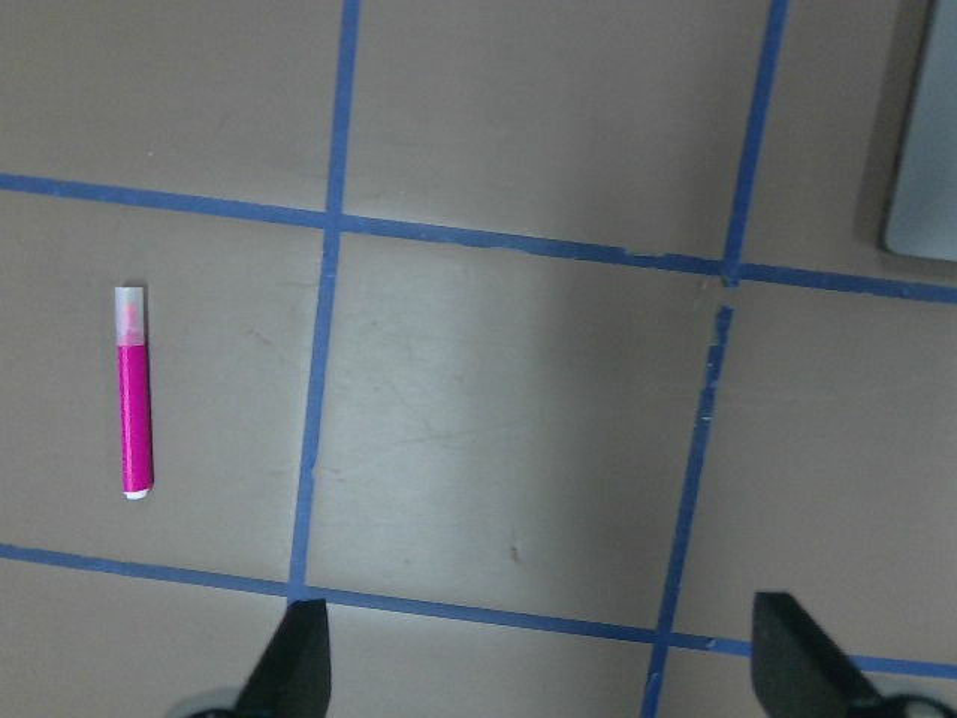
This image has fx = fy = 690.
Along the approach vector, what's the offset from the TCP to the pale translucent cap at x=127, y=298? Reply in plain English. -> The along-axis distance from the fingertips to the pale translucent cap at x=127, y=298 works out to 0.277 meters.
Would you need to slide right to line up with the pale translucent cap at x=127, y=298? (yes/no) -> no
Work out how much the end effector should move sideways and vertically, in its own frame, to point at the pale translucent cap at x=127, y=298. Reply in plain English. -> Aligning the claw with the pale translucent cap at x=127, y=298 in the gripper's frame takes 0.233 meters left and 0.068 meters up.
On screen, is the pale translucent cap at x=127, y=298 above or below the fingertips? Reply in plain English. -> The pale translucent cap at x=127, y=298 appears above the fingertips in the picture.
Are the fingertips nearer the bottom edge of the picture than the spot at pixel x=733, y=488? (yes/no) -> Yes.
